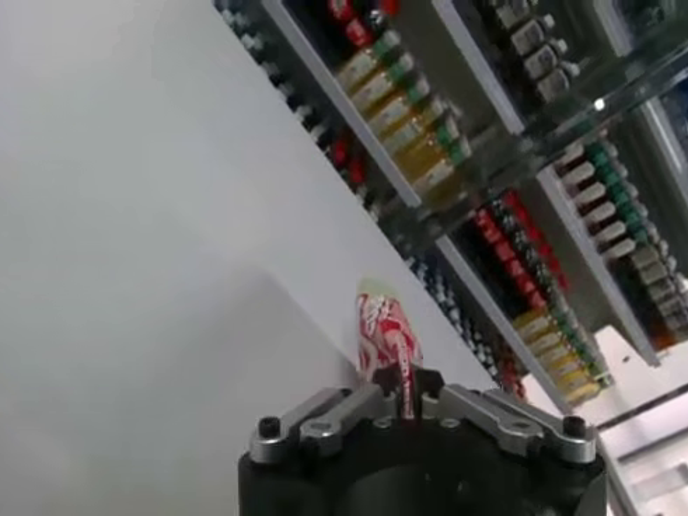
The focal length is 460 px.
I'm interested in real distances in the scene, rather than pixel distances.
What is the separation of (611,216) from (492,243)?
1.243 ft

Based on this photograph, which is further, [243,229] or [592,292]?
[592,292]

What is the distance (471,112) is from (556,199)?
1.336ft

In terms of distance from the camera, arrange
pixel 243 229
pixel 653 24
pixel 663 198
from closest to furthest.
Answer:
1. pixel 243 229
2. pixel 653 24
3. pixel 663 198

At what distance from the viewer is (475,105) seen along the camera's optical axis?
1.478m

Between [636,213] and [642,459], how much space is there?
1.686m

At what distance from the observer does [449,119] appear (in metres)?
1.318

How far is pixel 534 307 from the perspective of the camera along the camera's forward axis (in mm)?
1470

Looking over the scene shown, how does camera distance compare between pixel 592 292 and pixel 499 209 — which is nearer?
pixel 499 209

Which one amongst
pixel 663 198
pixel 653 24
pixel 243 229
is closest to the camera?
pixel 243 229

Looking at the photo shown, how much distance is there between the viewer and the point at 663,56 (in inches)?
42.39

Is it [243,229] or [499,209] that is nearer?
[243,229]

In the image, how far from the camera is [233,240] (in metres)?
0.301

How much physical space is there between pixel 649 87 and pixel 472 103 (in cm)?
52.9

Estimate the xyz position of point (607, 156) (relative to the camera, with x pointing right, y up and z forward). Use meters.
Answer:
(0.777, 0.300, 1.292)

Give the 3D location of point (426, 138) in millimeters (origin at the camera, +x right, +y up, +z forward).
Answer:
(237, 340, 1296)

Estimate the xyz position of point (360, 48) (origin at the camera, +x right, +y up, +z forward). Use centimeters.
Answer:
(4.6, 54.7, 120.5)

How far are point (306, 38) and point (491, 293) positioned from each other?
92.1 cm

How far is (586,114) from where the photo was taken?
44.33 inches

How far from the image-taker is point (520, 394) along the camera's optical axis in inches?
64.17

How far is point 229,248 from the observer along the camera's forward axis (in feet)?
0.961

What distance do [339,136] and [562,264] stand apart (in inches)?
38.45

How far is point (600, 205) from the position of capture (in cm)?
134.0
